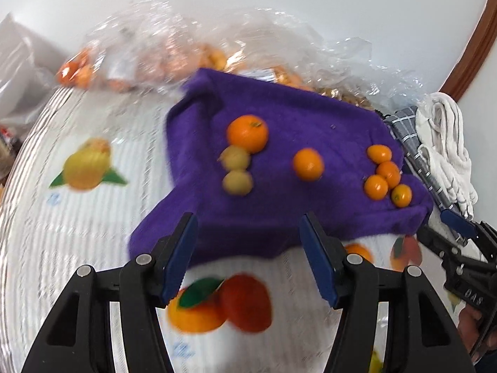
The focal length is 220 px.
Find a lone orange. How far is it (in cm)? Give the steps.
Location: (308, 164)
Edge pixels: (308, 148), (308, 181)
Size in the image = 181 − 148 = 33 px
Actual size ≈ 3.6 cm
Distance from the camera = focal length × actual size / size in the image = 220 × 3.6 / 33 = 24.0 cm
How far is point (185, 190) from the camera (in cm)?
15.0
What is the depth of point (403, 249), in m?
0.217
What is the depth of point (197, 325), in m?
0.123
